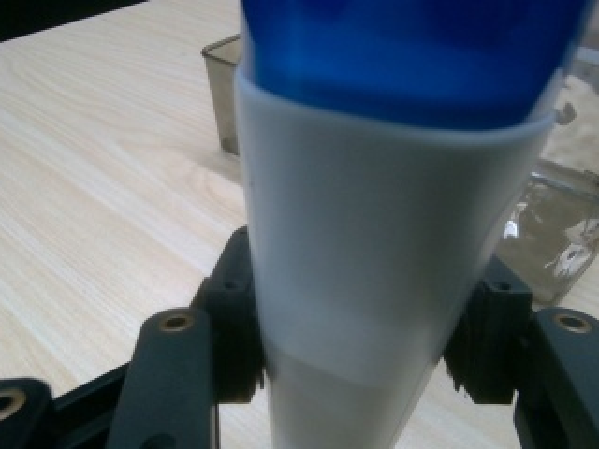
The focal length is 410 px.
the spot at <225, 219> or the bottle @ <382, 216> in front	The bottle @ <382, 216>
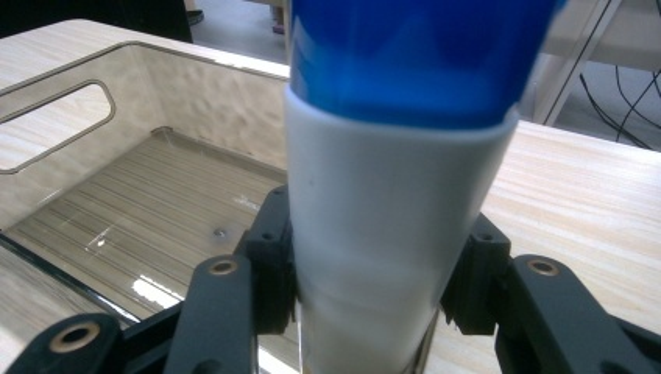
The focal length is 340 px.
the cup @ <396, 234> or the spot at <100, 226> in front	The cup @ <396, 234>
